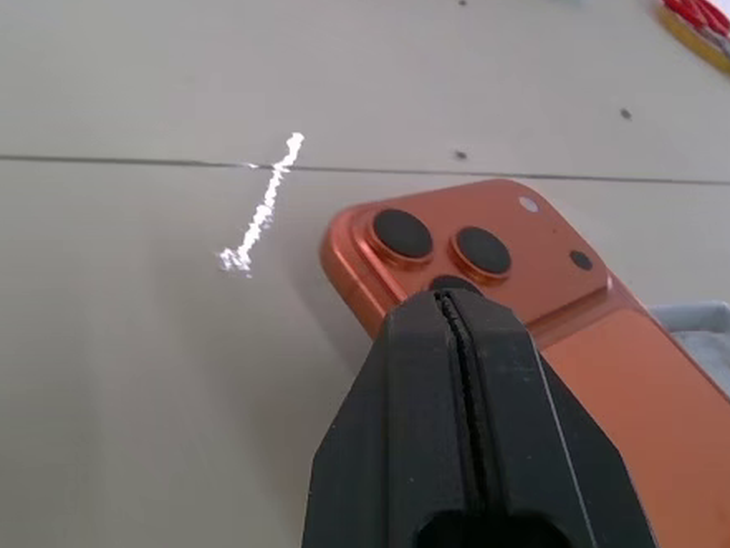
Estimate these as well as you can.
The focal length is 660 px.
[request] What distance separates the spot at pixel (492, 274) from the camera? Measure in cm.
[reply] 14.9 centimetres
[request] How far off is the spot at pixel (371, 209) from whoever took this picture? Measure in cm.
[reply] 15.1 centimetres
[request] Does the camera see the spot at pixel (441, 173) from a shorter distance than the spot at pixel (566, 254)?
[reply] no
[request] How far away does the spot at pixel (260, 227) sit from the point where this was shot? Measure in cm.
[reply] 17.1 centimetres
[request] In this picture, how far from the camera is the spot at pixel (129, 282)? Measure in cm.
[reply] 14.2 centimetres
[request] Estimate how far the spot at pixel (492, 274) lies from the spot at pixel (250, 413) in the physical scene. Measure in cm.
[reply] 6.1 centimetres
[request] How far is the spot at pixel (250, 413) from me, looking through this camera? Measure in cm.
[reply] 13.3 centimetres
